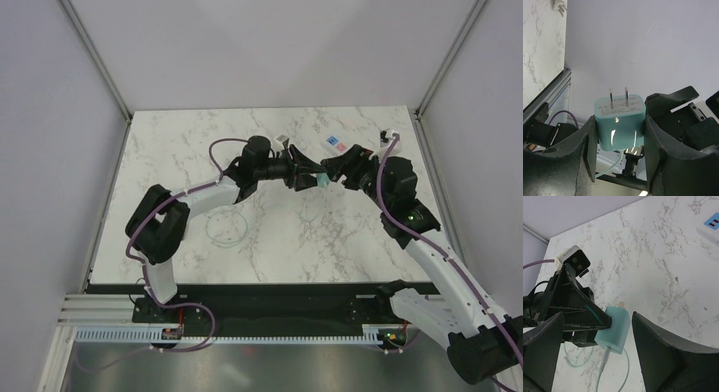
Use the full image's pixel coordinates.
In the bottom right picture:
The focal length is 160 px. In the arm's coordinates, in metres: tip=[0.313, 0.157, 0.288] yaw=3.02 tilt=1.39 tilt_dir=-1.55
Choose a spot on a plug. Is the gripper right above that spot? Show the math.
Plug: at (614, 324)
Spot straight below the gripper: (616, 324)
Gap right in the picture ≈ -0.002 m
Gap up in the picture ≈ 0.000 m
Picture right, in the arm's axes = (cos(yaw), sin(yaw)) = (cos(3.02), sin(3.02)) = (-0.993, 0.121)
Picture up, in the arm's axes = (-sin(yaw), cos(yaw)) = (-0.121, -0.993)
Move = gap right × picture right + gap up × picture up = -0.002 × (-0.993, 0.121) + 0.000 × (-0.121, -0.993) = (0.002, 0.000) m
New position = tip + move = (0.313, 0.157) + (0.002, 0.000) = (0.315, 0.157) m
Distance to move = √(0.002² + 0.000²) = 0.002 m
Lined up (within 0.02 m)? 0.002 < 0.02, so yes
